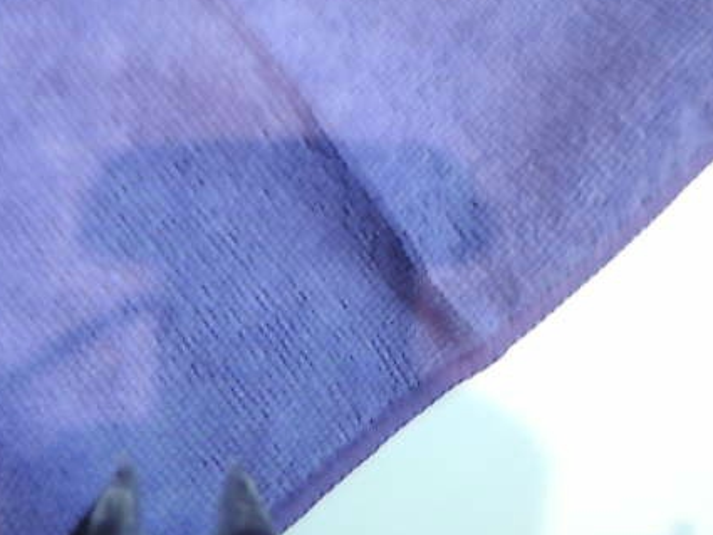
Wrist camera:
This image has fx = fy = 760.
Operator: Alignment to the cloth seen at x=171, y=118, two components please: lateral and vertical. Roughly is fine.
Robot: 1 centimetre to the left; 0 centimetres up
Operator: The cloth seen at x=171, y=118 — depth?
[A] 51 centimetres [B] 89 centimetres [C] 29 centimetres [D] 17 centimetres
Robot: D
